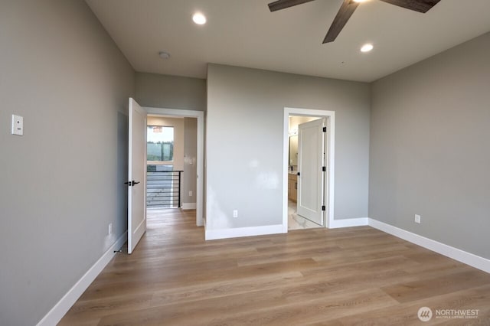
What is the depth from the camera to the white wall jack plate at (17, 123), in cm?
119.6
